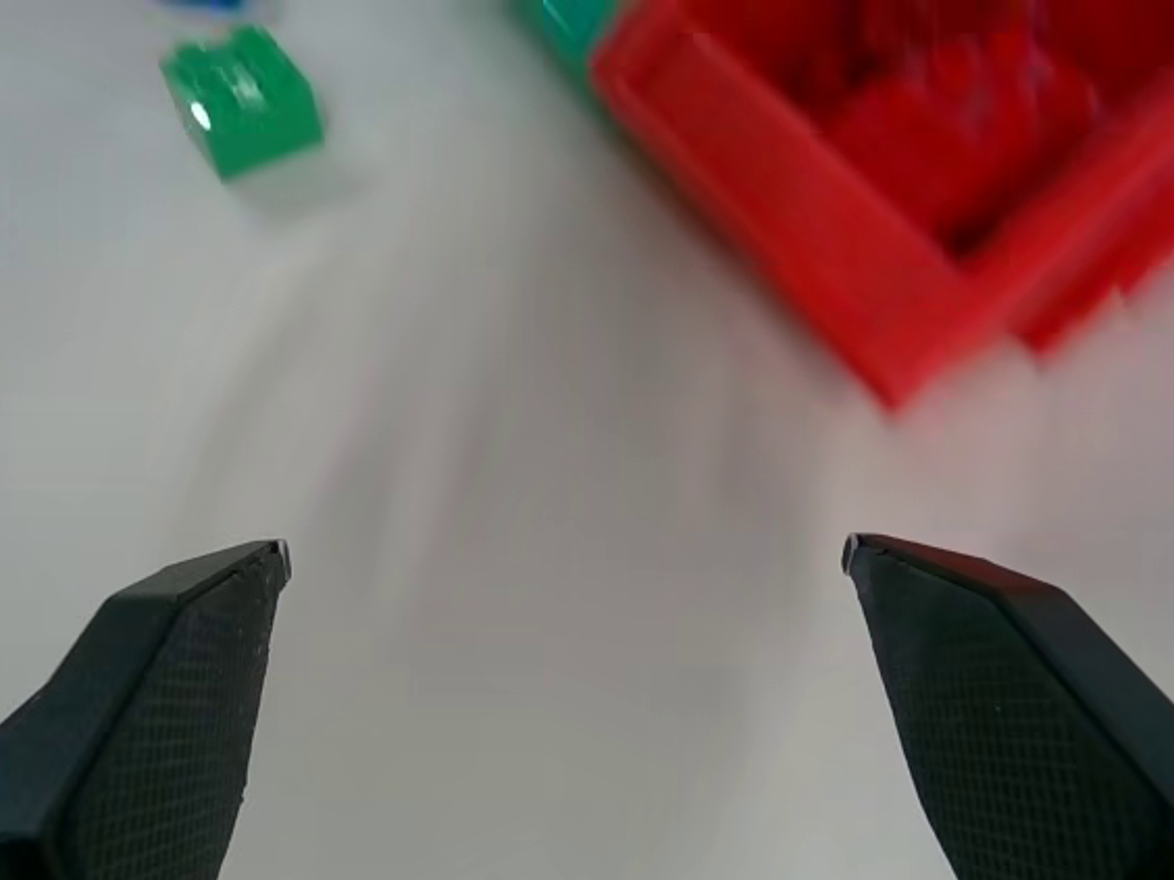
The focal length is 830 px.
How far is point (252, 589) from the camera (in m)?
0.091
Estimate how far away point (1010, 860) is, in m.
0.069
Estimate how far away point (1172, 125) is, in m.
0.135
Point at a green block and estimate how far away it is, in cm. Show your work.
Location: (244, 102)
Endpoints: (184, 121), (300, 74)
Size in the image = √((300 − 184)² + (121 − 74)²) = 125 px
Actual size ≈ 3.3 cm
Distance = focal length × actual size ÷ size in the image = 830 × 3.3 ÷ 125 = 21.9 cm
